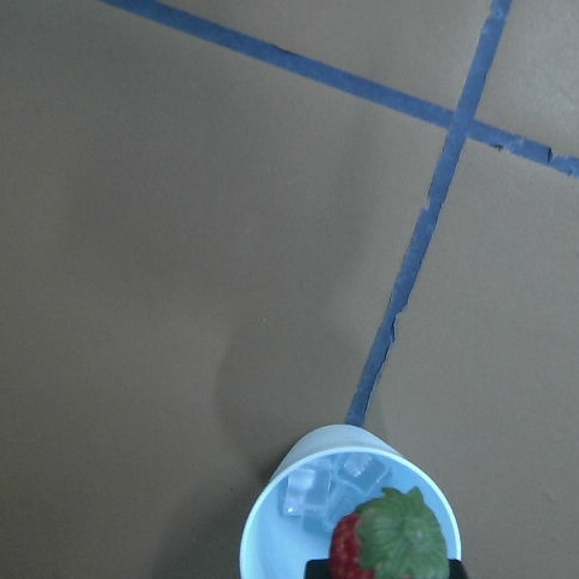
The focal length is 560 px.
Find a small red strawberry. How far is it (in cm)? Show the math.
Pixel: (390, 539)
Opposite edges: (333, 533), (442, 533)
Size in pixels = 442 - 333 = 109 px
True size: about 2.7 cm
Distance from the camera = focal length * true size / size in pixels = 560 * 2.7 / 109 = 13.9 cm
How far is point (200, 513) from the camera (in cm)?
27.3
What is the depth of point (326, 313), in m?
0.278
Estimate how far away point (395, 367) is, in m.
0.279
